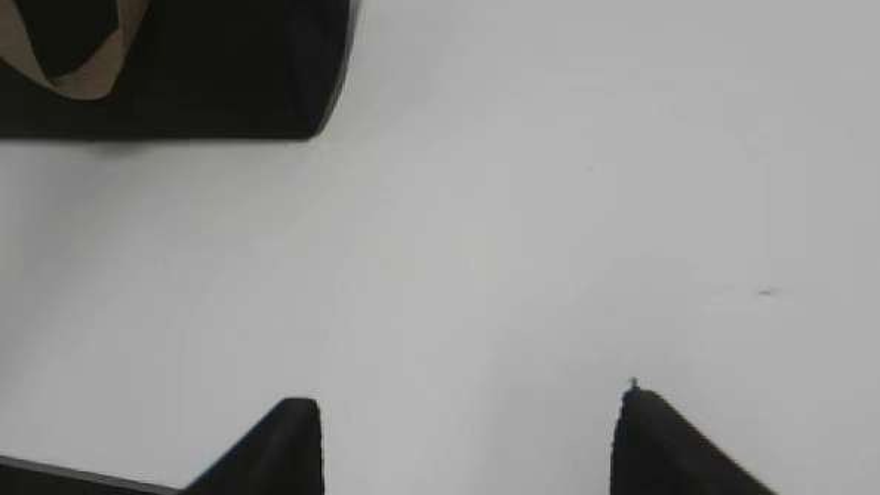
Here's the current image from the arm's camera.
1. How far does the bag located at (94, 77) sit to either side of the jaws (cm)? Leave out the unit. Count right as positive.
-20.5
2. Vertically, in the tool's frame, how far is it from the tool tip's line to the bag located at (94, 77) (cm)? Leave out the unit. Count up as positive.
+1.7
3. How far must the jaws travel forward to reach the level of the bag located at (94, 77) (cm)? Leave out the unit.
33.3
